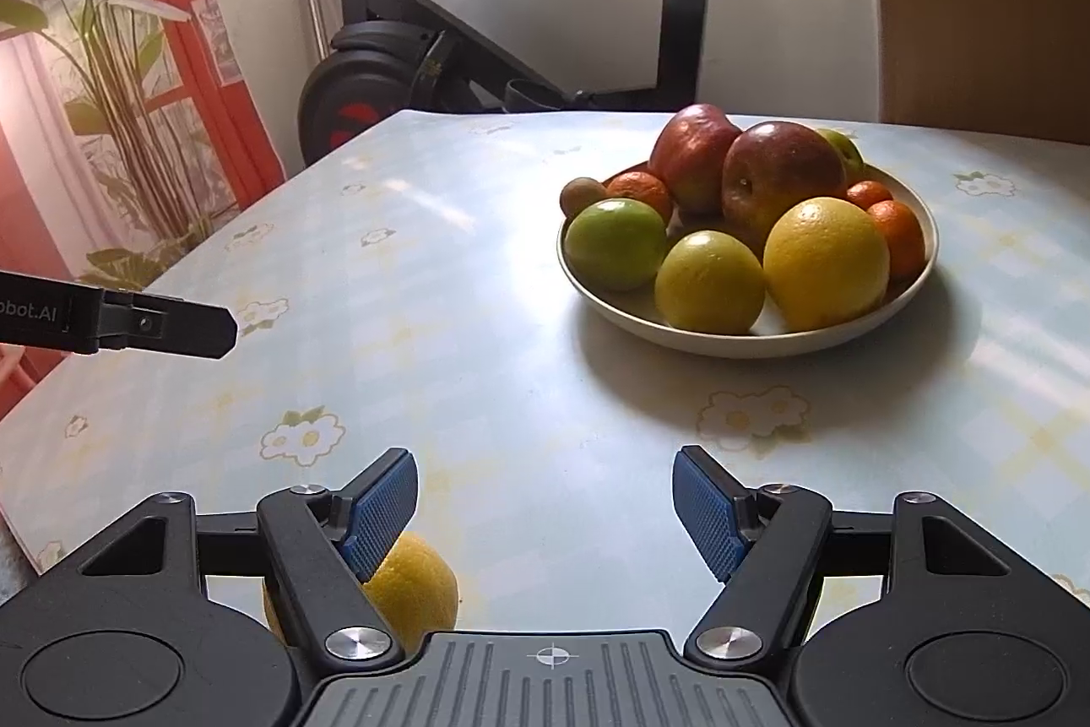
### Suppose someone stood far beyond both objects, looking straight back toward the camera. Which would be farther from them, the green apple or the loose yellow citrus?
The loose yellow citrus

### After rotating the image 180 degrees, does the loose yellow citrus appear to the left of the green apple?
No

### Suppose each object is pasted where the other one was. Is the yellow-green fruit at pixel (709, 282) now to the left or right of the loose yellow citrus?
Left

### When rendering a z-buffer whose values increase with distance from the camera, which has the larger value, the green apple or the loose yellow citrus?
The green apple

